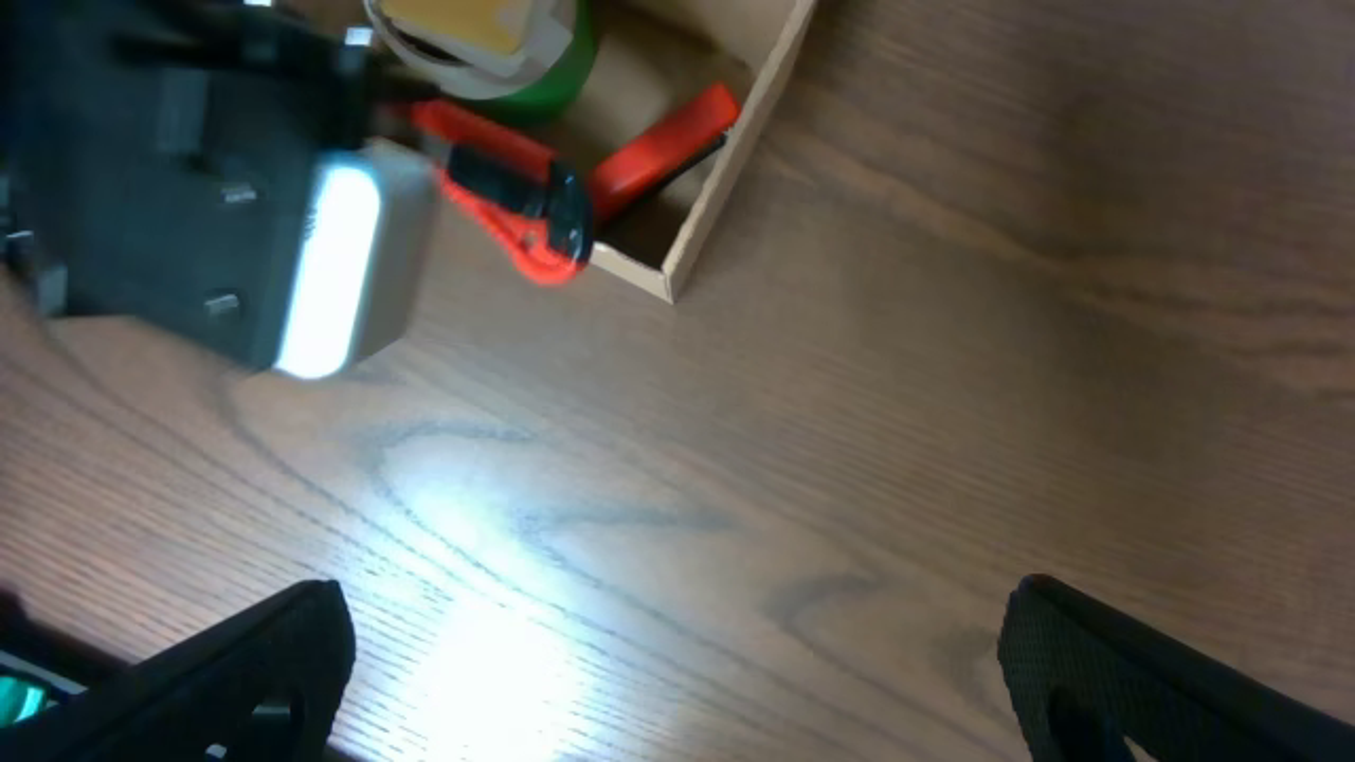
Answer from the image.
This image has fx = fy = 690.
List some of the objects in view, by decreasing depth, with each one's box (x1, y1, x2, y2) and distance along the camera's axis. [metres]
- cardboard box: [294, 0, 817, 303]; 0.362 m
- green tape roll: [462, 0, 597, 127]; 0.336 m

